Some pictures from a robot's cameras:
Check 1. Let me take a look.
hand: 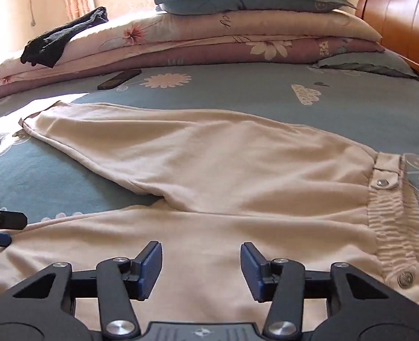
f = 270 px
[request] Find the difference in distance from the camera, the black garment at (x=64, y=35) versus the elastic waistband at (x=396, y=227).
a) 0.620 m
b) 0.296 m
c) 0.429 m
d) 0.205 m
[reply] a)
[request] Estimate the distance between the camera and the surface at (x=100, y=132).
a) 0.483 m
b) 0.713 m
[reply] a)
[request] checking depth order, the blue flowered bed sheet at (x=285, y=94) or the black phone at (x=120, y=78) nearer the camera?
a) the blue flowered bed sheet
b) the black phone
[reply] a)
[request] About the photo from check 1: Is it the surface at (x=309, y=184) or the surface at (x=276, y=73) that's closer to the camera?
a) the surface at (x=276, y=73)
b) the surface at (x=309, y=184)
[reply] b)
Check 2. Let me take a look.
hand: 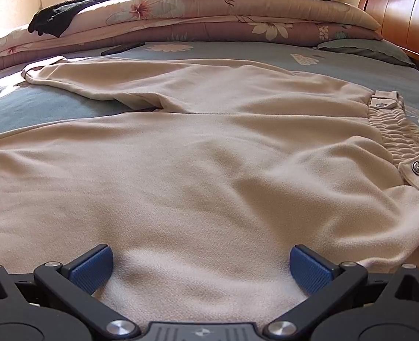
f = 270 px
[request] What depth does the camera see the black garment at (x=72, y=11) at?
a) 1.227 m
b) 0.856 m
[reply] b)
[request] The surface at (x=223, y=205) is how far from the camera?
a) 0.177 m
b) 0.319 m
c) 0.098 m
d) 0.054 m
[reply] a)
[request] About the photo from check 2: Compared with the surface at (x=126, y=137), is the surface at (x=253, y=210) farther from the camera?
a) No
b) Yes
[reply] a)
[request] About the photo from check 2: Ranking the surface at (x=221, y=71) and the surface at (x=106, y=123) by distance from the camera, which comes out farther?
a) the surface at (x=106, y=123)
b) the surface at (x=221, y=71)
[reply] b)
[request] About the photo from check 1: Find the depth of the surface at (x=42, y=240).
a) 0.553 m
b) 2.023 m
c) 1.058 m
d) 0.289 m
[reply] d)
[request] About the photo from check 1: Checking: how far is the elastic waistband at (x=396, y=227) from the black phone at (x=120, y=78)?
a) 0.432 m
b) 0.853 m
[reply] b)
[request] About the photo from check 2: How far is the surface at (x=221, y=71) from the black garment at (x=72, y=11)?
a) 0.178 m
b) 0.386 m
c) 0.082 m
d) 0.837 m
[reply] d)
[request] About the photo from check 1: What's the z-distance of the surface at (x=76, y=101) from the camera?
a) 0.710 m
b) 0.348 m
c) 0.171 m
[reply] a)
